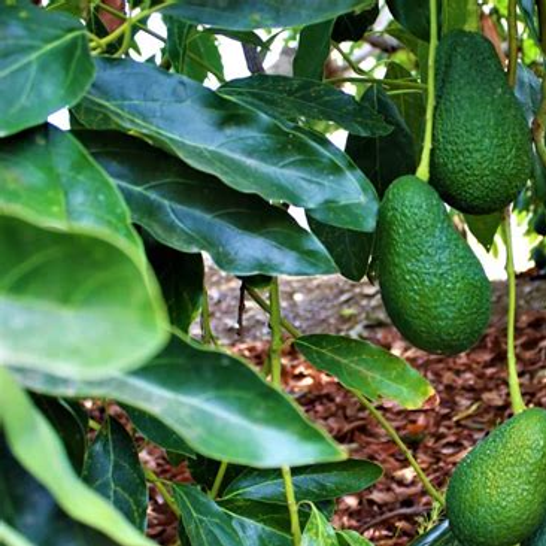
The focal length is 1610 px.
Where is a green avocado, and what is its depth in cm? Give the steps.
Position in the image: (476, 129)
Edge pixels: (464, 32), (487, 212)
Apparent size = √((487 − 464)² + (212 − 32)²) = 181 px
Physical size ≈ 11.1 cm
Distance = focal length × physical size ÷ apparent size = 1610 × 11.1 ÷ 181 = 98.7 cm
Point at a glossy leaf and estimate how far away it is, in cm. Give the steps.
Position in the image: (211, 406)
Edge pixels: (23, 370), (342, 451)
Apparent size = √((342 − 23)² + (451 − 370)²) = 329 px
Physical size ≈ 14.2 cm
Distance = focal length × physical size ÷ apparent size = 1610 × 14.2 ÷ 329 = 69.5 cm
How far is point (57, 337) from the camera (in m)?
0.618
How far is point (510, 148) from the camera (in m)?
0.987
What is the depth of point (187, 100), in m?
0.876
